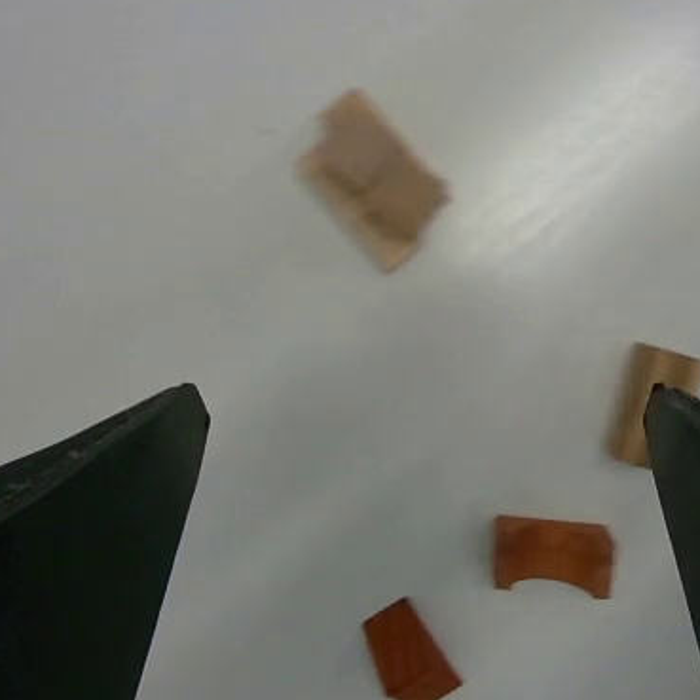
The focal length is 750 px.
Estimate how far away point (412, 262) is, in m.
0.397
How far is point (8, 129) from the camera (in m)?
0.398
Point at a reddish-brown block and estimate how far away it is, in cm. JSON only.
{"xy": [416, 672], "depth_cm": 38.0}
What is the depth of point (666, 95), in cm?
39.2
